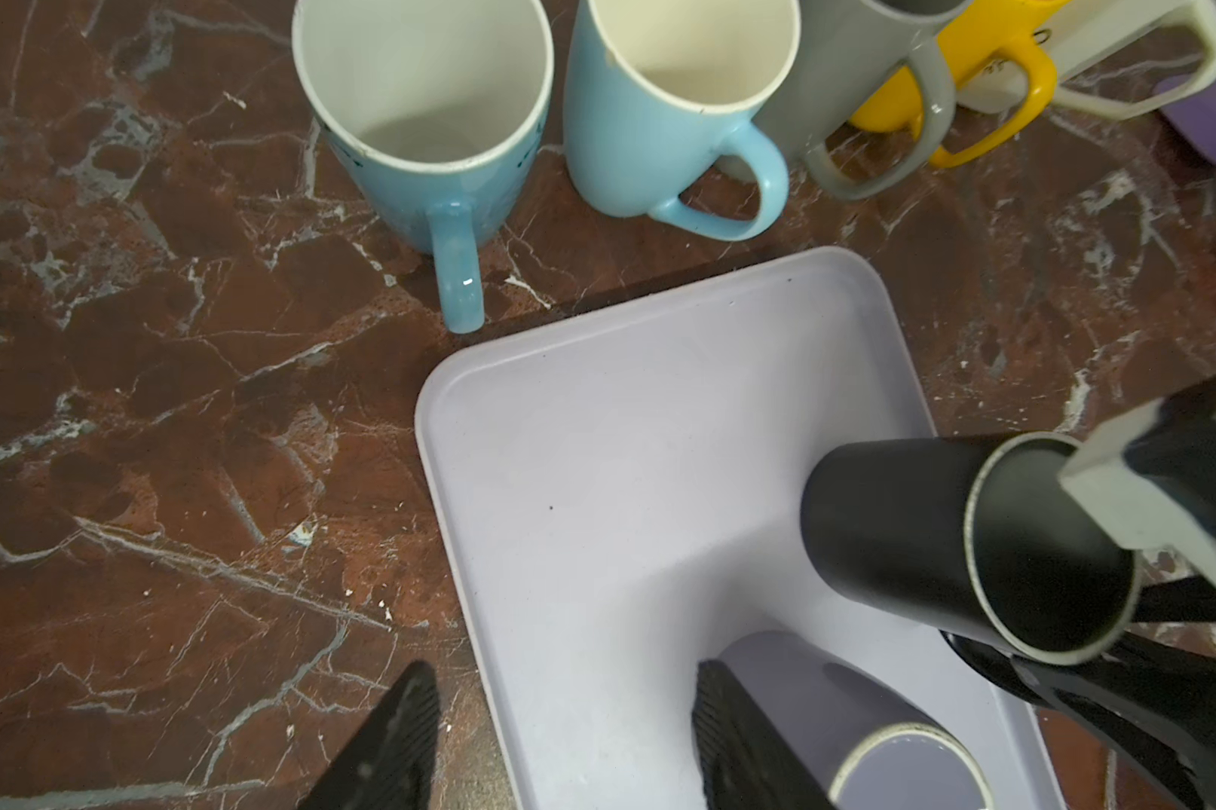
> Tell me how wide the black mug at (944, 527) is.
3.0 inches
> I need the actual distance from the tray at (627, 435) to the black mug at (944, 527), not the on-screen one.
5.4 inches
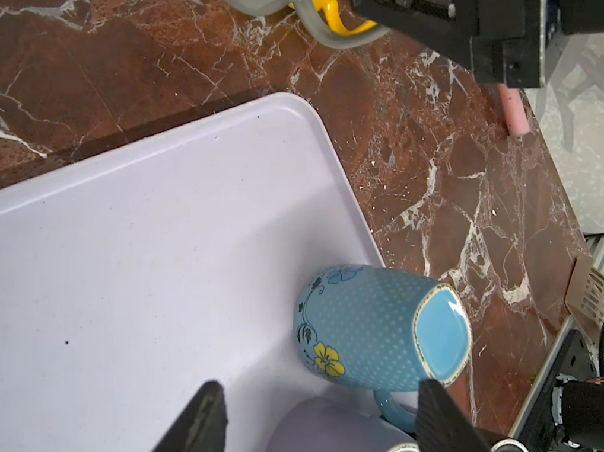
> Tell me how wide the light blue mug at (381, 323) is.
4.5 inches
